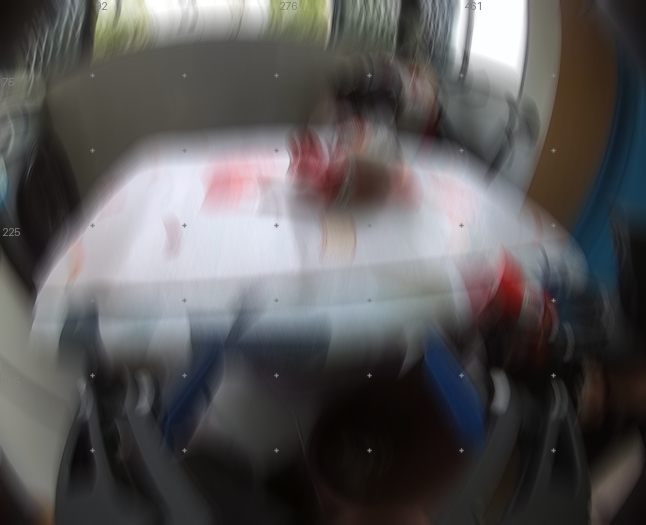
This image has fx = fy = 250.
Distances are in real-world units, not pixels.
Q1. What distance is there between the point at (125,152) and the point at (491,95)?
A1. 210.5 centimetres.

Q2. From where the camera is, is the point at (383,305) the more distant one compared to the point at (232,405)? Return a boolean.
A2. False

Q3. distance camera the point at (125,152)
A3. 76.4 centimetres.

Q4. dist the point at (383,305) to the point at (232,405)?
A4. 55.5 centimetres.

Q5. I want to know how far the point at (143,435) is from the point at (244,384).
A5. 65.0 centimetres.

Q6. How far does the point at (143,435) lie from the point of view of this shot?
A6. 4.4 centimetres.

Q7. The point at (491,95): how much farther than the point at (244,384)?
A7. 42.3 centimetres.

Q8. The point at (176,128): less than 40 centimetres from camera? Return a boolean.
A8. False

